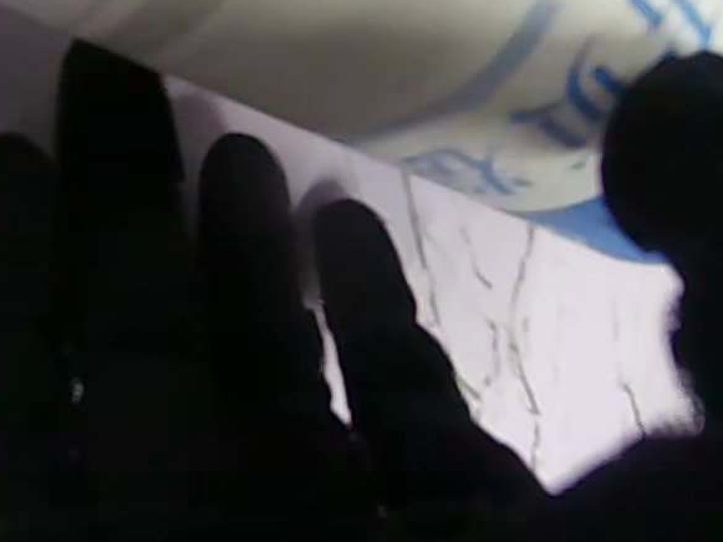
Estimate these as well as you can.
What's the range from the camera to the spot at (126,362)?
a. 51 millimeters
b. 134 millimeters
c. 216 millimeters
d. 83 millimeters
d.
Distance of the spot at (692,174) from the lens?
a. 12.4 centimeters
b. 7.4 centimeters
b.
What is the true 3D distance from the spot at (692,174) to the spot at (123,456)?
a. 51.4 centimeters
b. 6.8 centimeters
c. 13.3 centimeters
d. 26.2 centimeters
b.
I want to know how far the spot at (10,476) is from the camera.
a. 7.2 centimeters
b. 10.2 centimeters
a.
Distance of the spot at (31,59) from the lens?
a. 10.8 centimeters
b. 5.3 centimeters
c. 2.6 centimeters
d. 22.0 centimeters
a.
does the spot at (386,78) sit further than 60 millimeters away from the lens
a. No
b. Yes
b.
